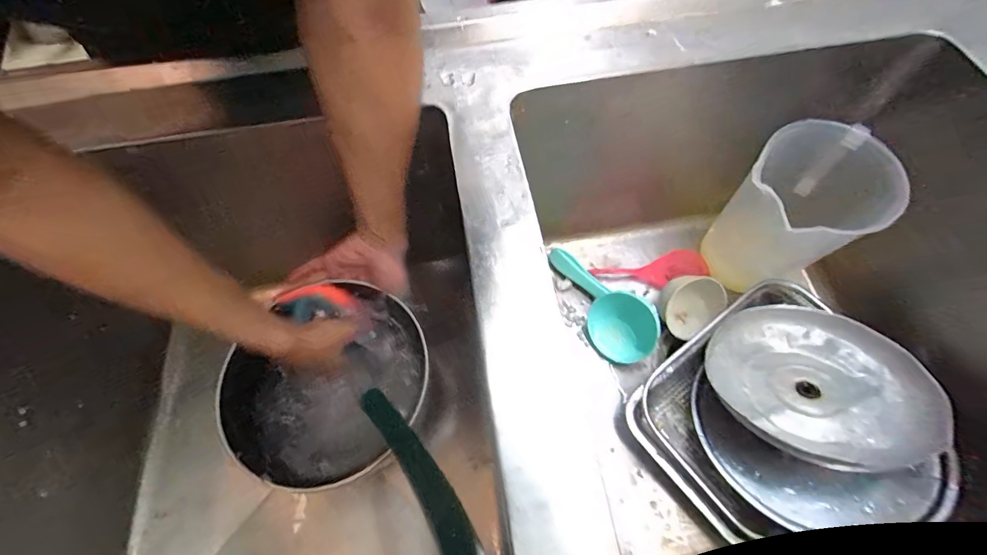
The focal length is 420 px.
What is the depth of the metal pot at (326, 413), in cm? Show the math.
Opposite edges: (217, 384), (428, 384)
Actual size ≈ 25.4 cm
Apparent size = 428 − 217 = 211 px
Depth = focal length × actual size ÷ apparent size = 420 × 25.4 ÷ 211 = 50.6 cm
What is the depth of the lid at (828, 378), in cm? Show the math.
Opposite edges: (709, 339), (951, 448)
Actual size ≈ 31.3 cm
Apparent size = √((951 − 709)² + (448 − 339)²) = 265 px
Depth = focal length × actual size ÷ apparent size = 420 × 31.3 ÷ 265 = 49.6 cm
